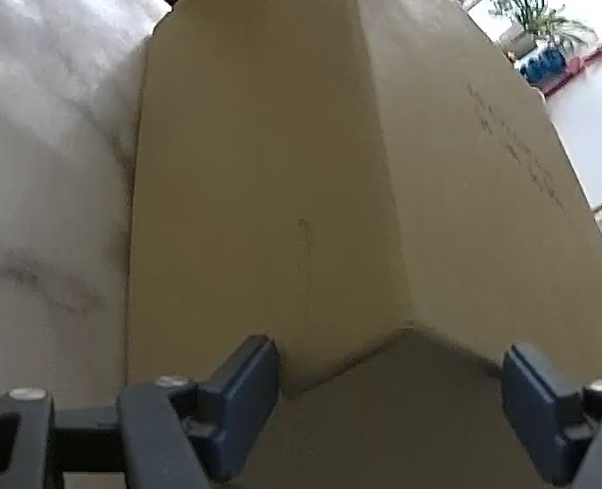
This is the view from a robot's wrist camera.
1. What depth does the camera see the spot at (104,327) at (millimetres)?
238 mm.
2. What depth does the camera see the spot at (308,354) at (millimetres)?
154 mm.
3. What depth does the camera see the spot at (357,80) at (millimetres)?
191 mm.
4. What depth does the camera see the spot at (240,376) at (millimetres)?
125 mm.
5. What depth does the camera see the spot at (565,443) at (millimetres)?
101 mm.
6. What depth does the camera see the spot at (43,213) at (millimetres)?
247 mm.
